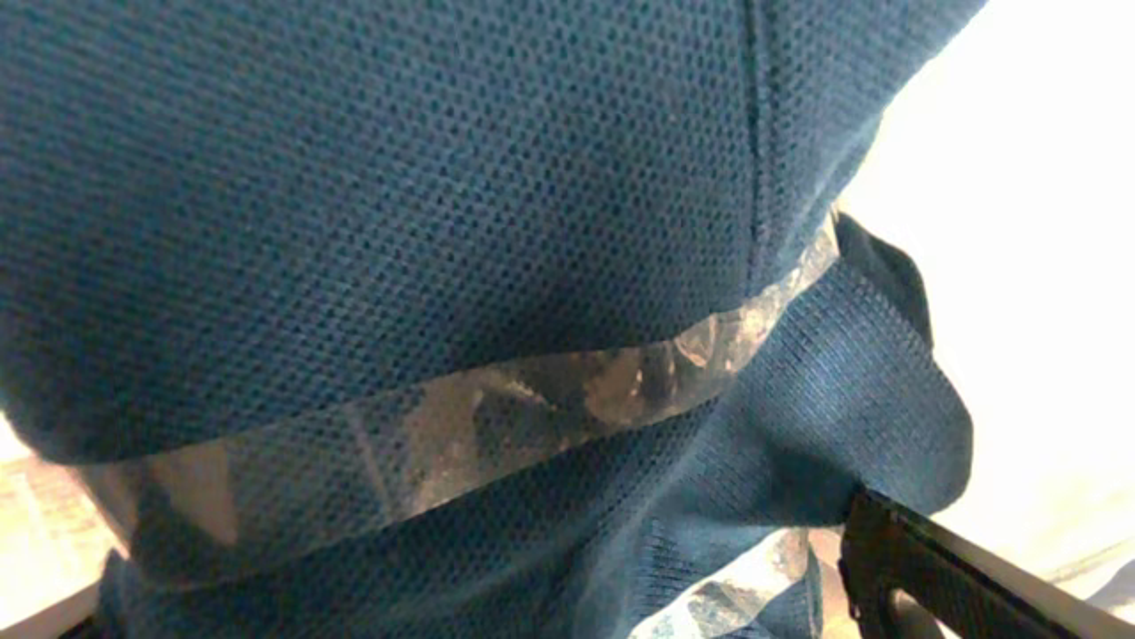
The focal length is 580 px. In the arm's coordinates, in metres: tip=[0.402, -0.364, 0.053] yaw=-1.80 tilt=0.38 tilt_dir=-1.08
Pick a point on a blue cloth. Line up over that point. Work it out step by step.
Blue cloth: pixel (348, 197)
Where the gripper would land: (563, 524)
Offset right in the image ≈ -0.029 m
Offset up in the image ≈ 0.053 m
Image right, in the arm's axes = (cos(yaw), sin(yaw)) = (cos(-1.80), sin(-1.80)) = (-0.227, -0.974)
Image up, in the arm's axes = (-sin(yaw), cos(yaw)) = (0.974, -0.227)
Move = offset right × image right + offset up × image up = -0.029 × (-0.227, -0.974) + 0.053 × (0.974, -0.227) = (0.058, 0.016) m
New position = tip + move = (0.402, -0.364) + (0.058, 0.016) = (0.460, -0.348) m
Distance to move = √(0.058² + 0.016²) = 0.060 m
Lined up before moving (within 0.02 m)? 0.060 ≥ 0.02, so no
